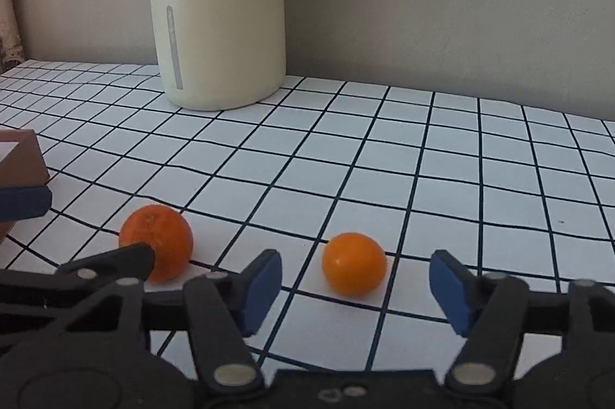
[request] Depth reading at the box? In cm, please. Tell me briefly.
[reply] Somewhere near 23.0 cm.
[request] How far is the box at <23, 163> from the large orange at <162, 234>? In cm, please. Tell me briefly.
[reply] 16.3 cm
[request] What's the distance to the large orange at <162, 234> from the camera position? In cm, please. Tell me briefly.
[reply] It's about 18.5 cm away.
[request] Can you estimate how wide the smaller orange at <354, 264> actually is? In cm, please. Tell me briefly.
[reply] Something like 3.2 cm.
